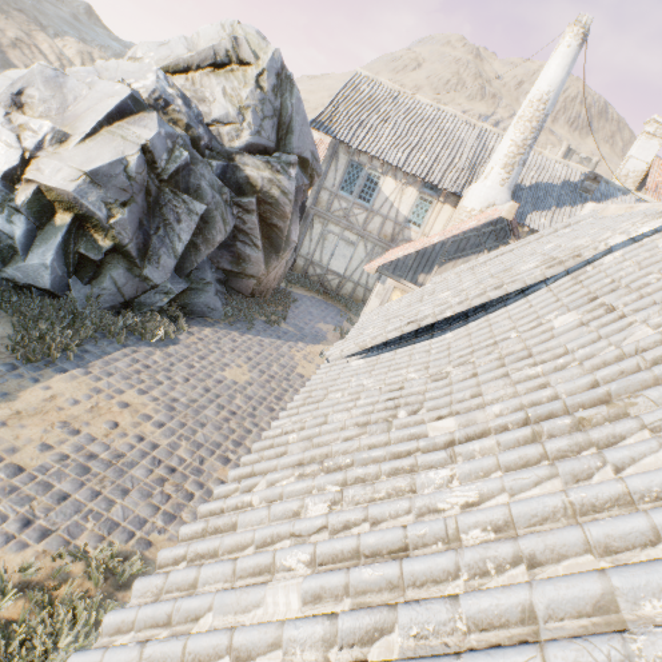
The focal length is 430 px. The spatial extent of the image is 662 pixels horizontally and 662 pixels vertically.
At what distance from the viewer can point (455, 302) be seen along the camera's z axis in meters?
4.57

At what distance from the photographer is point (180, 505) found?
6.21 meters

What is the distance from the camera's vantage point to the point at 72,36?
55251 millimetres

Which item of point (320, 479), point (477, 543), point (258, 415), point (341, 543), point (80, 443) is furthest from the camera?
point (258, 415)

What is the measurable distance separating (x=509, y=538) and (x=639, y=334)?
1718 millimetres

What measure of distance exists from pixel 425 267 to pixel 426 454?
368 inches

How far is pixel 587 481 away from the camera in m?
1.54

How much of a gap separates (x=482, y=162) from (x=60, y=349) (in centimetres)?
1558

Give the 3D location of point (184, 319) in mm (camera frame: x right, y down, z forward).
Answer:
(-3545, -280, 10611)

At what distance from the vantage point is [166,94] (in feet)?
37.0

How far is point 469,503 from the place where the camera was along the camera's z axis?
1.70 metres

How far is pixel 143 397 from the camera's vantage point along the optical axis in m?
7.95

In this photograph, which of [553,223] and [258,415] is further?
[553,223]

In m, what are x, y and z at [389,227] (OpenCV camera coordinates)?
(2.38, -4.19, 17.17)

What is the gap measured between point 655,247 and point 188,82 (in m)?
13.1

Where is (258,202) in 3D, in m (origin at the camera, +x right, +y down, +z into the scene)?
(-2.16, -3.88, 12.96)

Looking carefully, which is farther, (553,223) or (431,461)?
(553,223)

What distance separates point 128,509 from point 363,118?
16100mm

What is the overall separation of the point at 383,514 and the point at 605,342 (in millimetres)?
1718

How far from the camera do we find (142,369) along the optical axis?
8673 mm

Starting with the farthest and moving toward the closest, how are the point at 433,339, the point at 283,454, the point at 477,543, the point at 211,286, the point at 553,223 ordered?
the point at 553,223, the point at 211,286, the point at 433,339, the point at 283,454, the point at 477,543

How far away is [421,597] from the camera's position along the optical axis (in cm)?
136

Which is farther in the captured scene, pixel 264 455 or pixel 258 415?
pixel 258 415
